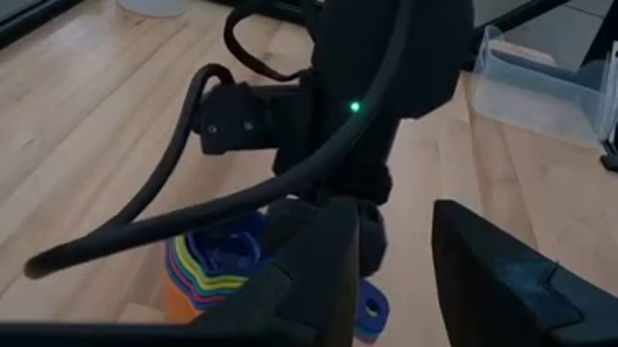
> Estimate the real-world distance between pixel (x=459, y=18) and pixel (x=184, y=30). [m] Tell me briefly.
Approximately 0.555 metres.
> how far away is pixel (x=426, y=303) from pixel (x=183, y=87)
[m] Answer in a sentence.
The distance is about 0.345 metres.
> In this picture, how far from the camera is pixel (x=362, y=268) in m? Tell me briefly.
Roughly 0.239 metres from the viewpoint.
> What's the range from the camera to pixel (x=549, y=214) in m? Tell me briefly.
0.540 metres, roughly.
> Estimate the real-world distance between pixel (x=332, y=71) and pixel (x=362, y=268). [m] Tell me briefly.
About 0.089 metres apart.
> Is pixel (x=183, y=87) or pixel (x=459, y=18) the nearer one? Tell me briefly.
Pixel (x=459, y=18), by the look of it.
